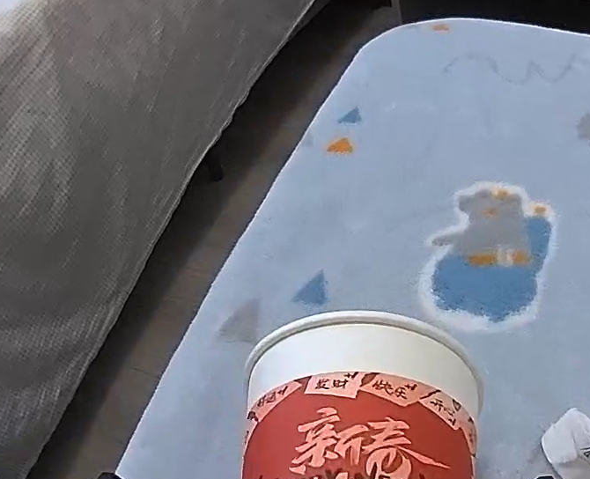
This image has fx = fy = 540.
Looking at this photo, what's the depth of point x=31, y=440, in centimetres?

Point x=31, y=440 sits about 60.8 centimetres away.

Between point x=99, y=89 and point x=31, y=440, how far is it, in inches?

Estimated: 18.1 inches.

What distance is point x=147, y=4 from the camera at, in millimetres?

Depth: 702 millimetres.

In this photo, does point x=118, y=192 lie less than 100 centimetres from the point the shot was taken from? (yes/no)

yes

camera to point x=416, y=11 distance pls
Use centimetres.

Its depth is about 119.7 centimetres.

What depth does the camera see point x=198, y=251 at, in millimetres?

It's roughly 896 millimetres from the lens.

